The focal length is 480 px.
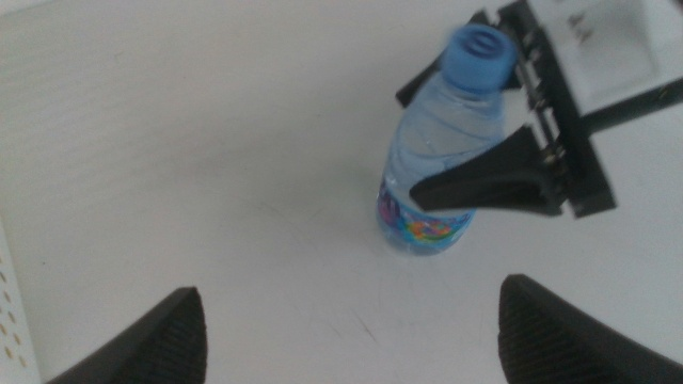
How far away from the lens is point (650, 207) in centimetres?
35.7

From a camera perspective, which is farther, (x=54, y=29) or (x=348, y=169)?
(x=54, y=29)

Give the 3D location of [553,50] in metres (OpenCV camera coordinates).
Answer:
(0.095, -0.063, 0.217)

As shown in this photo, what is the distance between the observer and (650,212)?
1.164 ft

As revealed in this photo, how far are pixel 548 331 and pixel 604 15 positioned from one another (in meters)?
0.17

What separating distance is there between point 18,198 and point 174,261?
0.475 ft

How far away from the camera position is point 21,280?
335mm

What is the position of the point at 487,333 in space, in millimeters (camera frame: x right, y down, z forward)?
(91, 88, 304)

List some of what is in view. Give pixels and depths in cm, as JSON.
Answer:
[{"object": "colourful label", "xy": [424, 226], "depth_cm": 28.5}]

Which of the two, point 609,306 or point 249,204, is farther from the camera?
point 249,204

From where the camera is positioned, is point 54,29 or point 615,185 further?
point 54,29

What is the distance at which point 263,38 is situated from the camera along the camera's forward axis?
19.18 inches

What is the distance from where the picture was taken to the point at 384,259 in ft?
1.10

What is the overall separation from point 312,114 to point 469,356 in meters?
0.23

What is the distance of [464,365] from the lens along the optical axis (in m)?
0.29

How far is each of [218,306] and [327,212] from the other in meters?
0.10

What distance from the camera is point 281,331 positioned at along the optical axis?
0.31m

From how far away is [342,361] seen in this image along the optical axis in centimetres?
29.6
